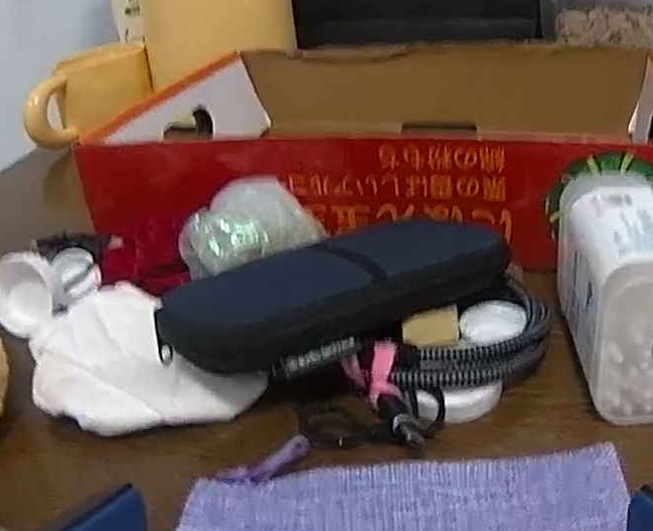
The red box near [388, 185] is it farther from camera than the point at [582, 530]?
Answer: Yes
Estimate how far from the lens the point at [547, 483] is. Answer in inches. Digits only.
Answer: 8.8
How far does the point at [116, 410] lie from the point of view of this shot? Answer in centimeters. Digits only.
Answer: 27.5
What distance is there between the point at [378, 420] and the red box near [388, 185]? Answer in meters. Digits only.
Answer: 0.128
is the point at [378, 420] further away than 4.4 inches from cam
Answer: Yes
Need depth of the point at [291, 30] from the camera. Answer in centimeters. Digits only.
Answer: 66.4
